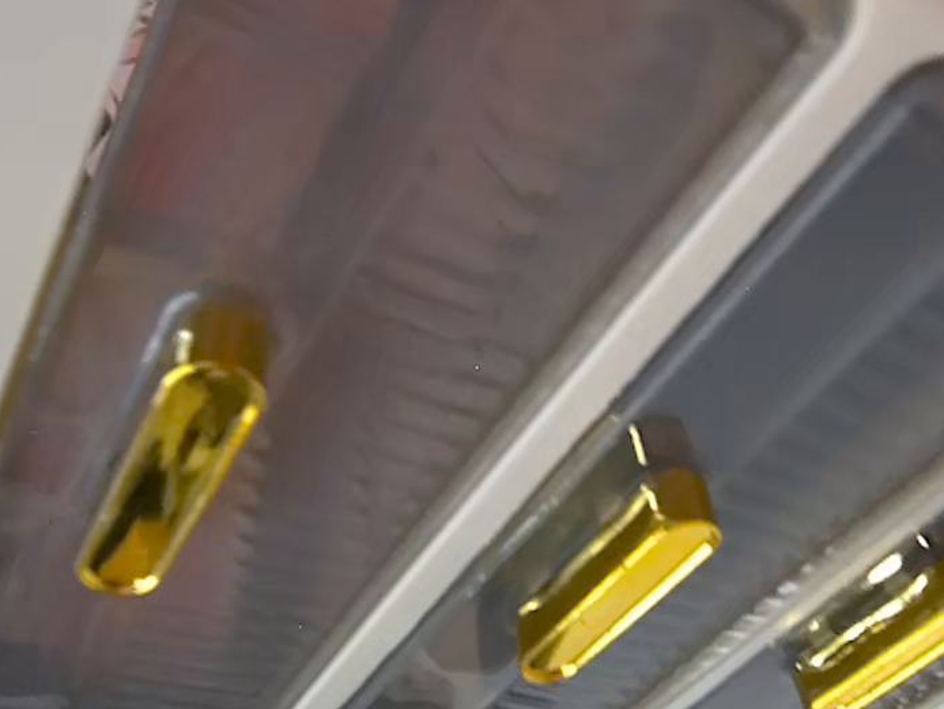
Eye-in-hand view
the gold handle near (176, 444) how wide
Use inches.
0.5 inches
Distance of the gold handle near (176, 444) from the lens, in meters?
0.120 meters
